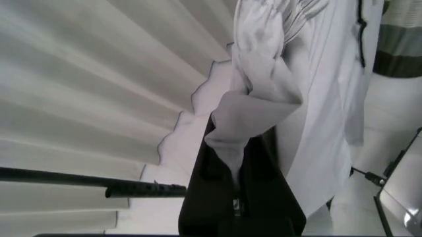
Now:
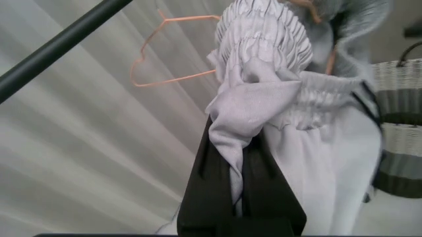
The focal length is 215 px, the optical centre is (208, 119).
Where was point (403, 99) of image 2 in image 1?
out of view
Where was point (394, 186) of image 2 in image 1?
[395, 68]
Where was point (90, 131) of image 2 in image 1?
[66, 47]
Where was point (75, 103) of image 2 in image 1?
[34, 12]
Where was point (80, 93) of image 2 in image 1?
out of view
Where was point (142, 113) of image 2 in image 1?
[119, 19]
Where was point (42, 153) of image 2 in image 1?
[21, 77]
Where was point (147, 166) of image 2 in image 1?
[140, 80]
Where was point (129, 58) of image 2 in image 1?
out of view
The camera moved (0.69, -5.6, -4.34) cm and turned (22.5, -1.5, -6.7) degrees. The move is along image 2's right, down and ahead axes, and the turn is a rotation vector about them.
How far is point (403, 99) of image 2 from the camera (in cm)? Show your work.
In image 1: out of view, so can't triangulate
Depth by eye ≈ 88.4 cm
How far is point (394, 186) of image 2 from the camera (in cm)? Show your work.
In image 1: (395, 68)
Lens distortion: small
With the camera's turn undone = (395, 68) rotated by (-22.5, 1.5, 6.7) degrees = (406, 177)
Parallax in x = 406 − 394 = 12 px
Pixels from centre = 406 − 208 = 198 px
Depth = (focal length × move right − pixels from centre × move ahead) ÷ parallax = (215 × 0.69 − 198 × (-4.34)) ÷ 12 = (148.35 − (-859.32)) ÷ 12 = 1007.67 ÷ 12 = 84.0 cm
